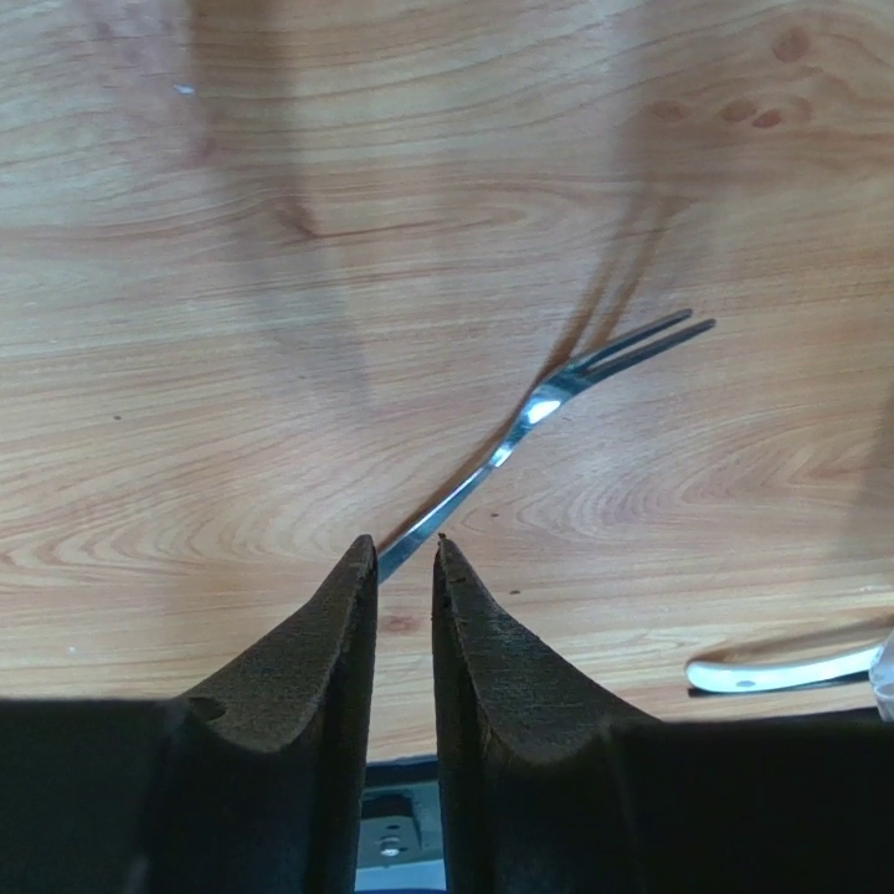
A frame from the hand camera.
Query: How far must I translate sideways so my jaws align with the silver fork in cm? Reply in plain English.
Result: Around 4.6cm right.
Query: if the hand moves 8cm straight ahead, does it still fall short of the silver fork
Result: No
